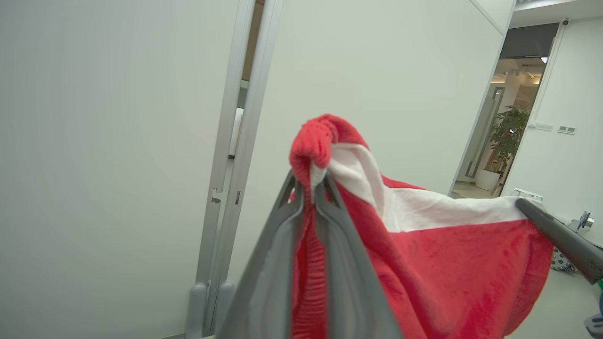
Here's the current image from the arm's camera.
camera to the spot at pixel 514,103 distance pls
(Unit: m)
Roughly 3.739 m.

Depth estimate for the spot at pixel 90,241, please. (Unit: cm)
Roughly 45.1 cm.

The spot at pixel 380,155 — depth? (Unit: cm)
Roughly 76.5 cm.

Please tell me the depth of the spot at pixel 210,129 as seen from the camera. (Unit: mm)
Roughly 505 mm.

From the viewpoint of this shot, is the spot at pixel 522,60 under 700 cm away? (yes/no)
Yes.

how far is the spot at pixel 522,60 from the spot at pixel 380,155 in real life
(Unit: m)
Roughly 4.746 m.

